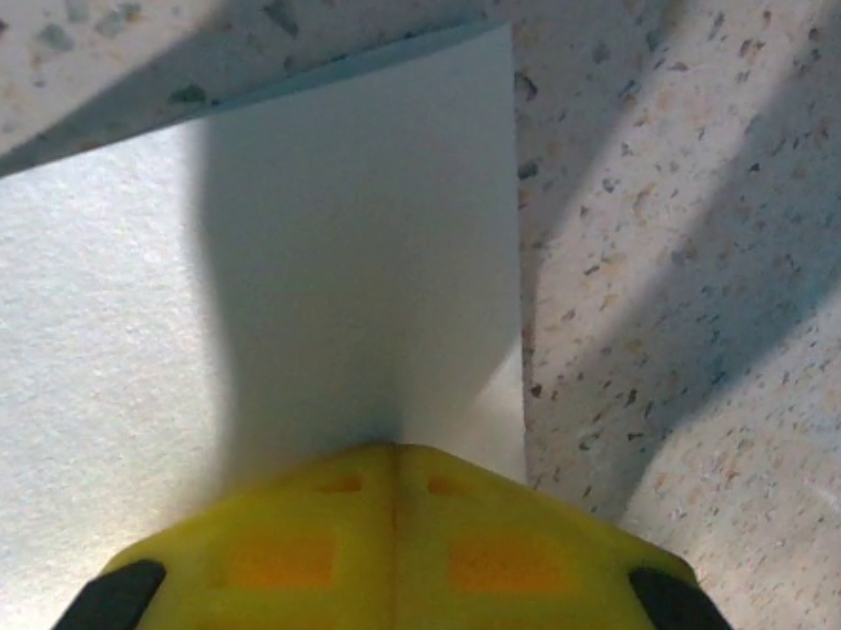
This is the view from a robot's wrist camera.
The gripper must shift which way to line up with the paper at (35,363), left or right?
=> Left.
